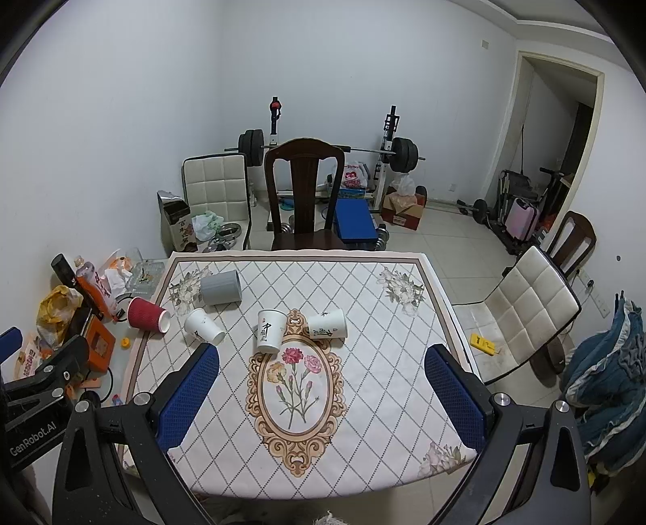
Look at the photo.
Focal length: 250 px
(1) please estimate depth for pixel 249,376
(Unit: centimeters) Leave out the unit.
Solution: 52.3
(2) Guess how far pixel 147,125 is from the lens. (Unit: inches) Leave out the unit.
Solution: 32.0
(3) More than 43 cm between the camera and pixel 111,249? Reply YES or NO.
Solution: YES
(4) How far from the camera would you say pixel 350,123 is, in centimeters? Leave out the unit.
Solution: 207.0
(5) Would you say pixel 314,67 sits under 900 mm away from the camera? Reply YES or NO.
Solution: NO
